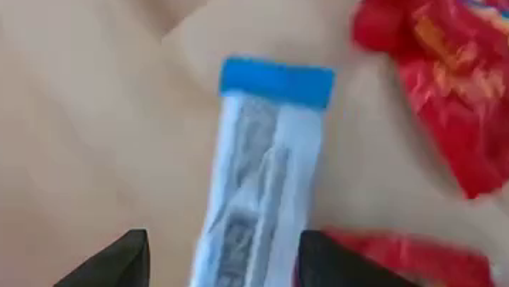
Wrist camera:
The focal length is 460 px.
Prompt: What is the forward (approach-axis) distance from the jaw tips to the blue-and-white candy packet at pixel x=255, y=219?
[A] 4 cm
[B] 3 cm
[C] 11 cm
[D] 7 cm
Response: [B]

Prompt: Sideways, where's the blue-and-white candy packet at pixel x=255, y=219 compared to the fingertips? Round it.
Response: 1 cm right

